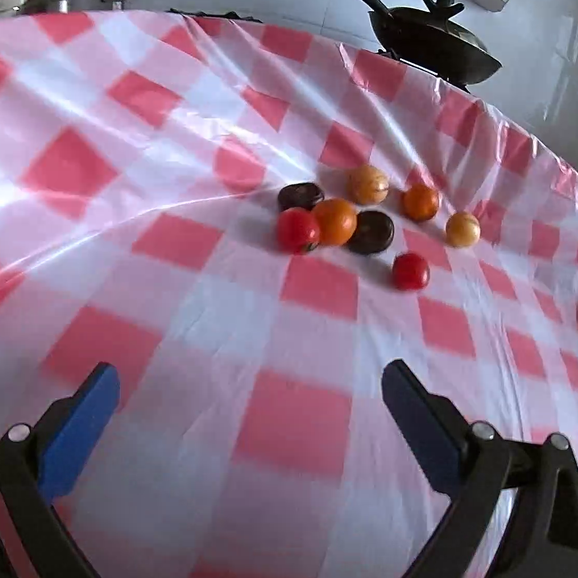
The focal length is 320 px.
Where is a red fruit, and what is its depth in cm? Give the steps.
Position in the image: (297, 230)
Edges: (298, 207), (298, 253)
Apparent size = 253 − 207 = 46 px
Actual size ≈ 3.6 cm
Distance = focal length × actual size / apparent size = 320 × 3.6 / 46 = 25.0 cm
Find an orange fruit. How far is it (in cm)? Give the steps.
Position in the image: (335, 221)
Edges: (331, 198), (343, 245)
Apparent size = √((343 − 331)² + (245 − 198)²) = 49 px
Actual size ≈ 4.0 cm
Distance = focal length × actual size / apparent size = 320 × 4.0 / 49 = 26.1 cm
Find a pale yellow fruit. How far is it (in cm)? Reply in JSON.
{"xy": [367, 184], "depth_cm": 32.0}
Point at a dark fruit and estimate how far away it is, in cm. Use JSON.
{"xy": [371, 231], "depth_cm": 26.3}
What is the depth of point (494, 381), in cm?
18.9
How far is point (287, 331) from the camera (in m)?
0.195
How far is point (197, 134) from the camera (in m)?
0.256
